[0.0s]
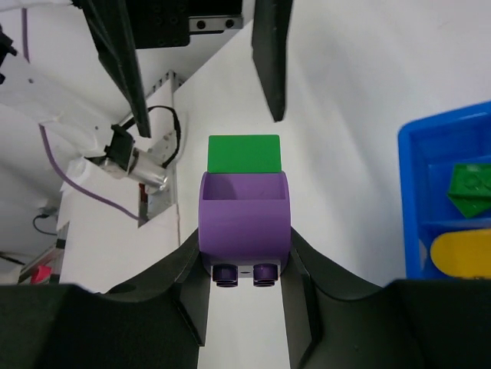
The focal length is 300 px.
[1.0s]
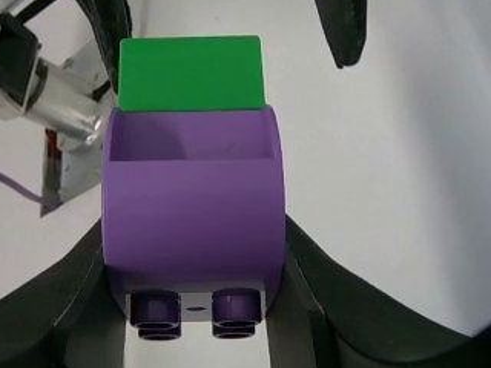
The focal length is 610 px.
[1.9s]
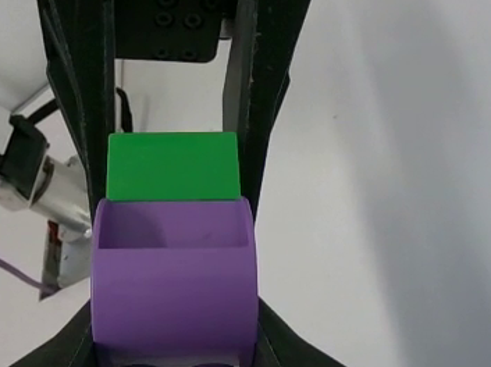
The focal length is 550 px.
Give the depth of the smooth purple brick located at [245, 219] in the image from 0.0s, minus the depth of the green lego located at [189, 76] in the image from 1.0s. -0.027 m
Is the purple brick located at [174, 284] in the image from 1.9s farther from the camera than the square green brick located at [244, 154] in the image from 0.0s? no
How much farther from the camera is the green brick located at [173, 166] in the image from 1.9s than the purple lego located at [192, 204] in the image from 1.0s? 0.027 m
